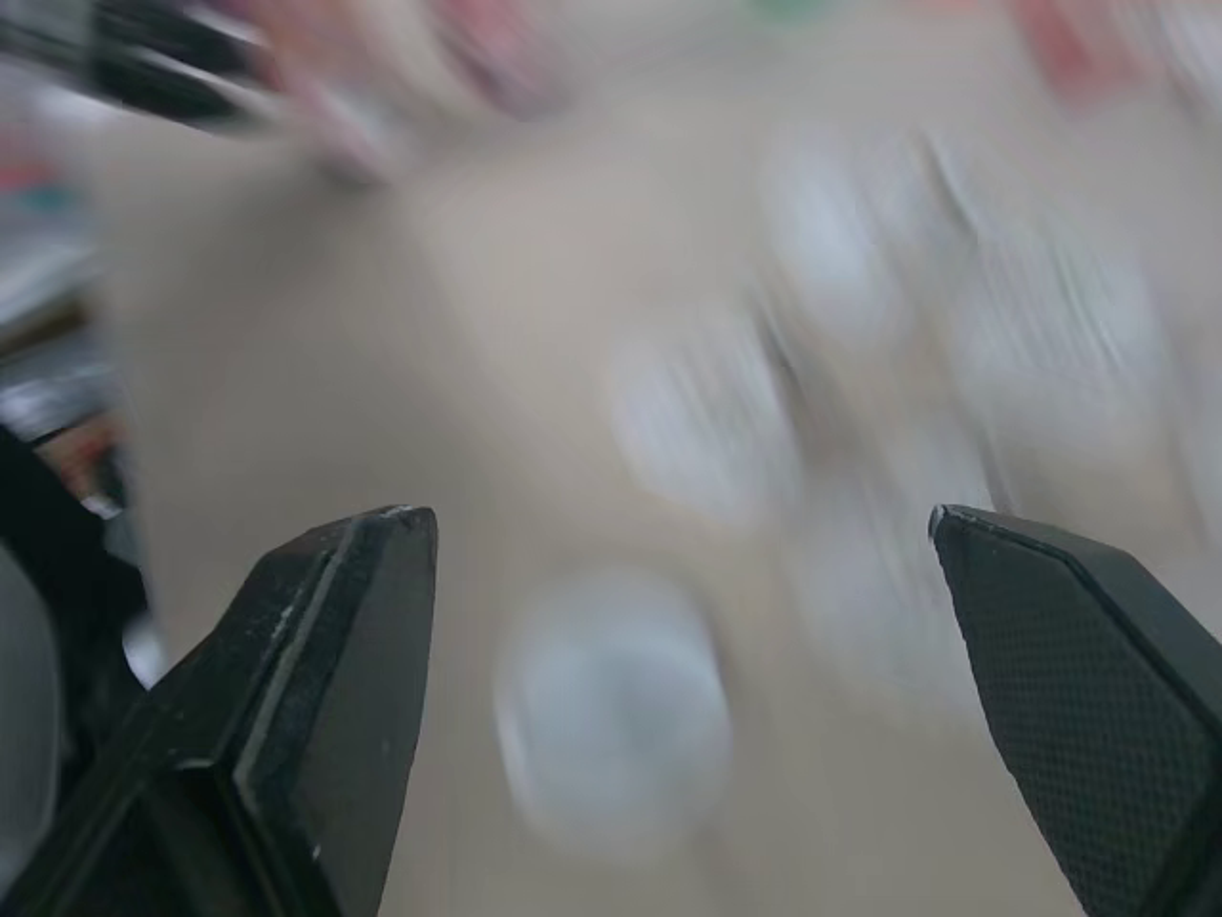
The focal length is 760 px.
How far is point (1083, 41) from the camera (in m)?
0.38
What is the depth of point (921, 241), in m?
0.31
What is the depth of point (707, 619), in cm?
23.4
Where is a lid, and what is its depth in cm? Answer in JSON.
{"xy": [611, 717], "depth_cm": 22.2}
